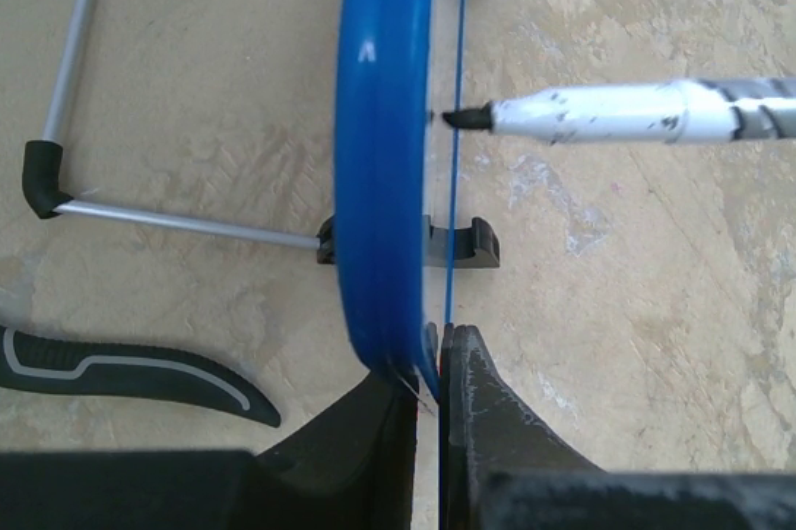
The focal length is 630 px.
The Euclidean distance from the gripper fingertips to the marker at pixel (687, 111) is 8.0cm.
